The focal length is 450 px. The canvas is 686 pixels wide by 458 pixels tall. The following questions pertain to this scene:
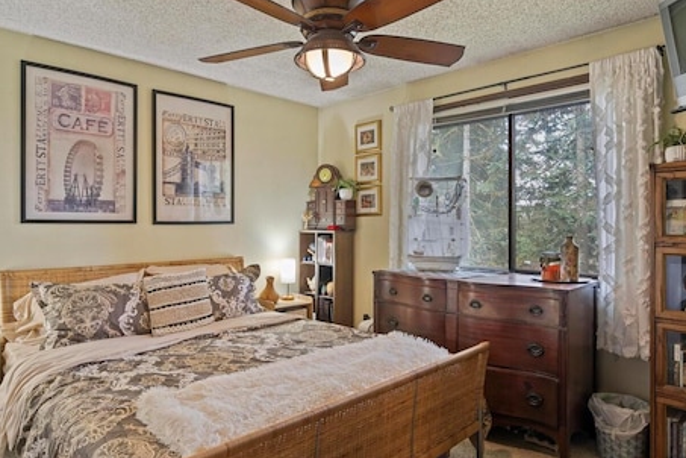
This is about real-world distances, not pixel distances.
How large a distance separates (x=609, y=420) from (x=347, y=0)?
2748mm

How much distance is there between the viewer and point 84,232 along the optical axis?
3349 millimetres

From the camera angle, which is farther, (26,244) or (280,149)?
(280,149)

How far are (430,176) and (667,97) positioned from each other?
5.61 ft

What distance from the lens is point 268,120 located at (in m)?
4.48

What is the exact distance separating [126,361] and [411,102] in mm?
2993

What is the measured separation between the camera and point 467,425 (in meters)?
2.37

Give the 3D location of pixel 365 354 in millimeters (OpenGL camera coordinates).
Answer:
(118, -639, -2301)

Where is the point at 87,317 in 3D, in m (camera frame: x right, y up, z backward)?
(-1.52, -0.52, -2.69)

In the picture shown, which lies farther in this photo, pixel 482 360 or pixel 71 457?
pixel 482 360

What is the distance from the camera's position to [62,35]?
10.2 feet

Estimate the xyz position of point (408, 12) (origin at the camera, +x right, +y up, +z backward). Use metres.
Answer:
(0.27, 0.90, -1.86)

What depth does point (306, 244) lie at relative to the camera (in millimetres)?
4740

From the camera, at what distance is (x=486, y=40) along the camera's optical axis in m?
3.09

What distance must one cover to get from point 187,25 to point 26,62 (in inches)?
46.2

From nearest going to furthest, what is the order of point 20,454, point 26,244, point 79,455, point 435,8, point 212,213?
point 79,455
point 20,454
point 435,8
point 26,244
point 212,213

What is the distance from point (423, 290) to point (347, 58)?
70.9 inches

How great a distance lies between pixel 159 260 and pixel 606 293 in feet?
10.9

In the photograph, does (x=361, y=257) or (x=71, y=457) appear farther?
(x=361, y=257)

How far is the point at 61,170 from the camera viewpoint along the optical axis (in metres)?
3.23

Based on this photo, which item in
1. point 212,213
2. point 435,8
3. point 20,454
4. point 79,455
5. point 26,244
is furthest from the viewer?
point 212,213

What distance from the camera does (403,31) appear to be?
114 inches

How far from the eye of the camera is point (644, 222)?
2.68 m
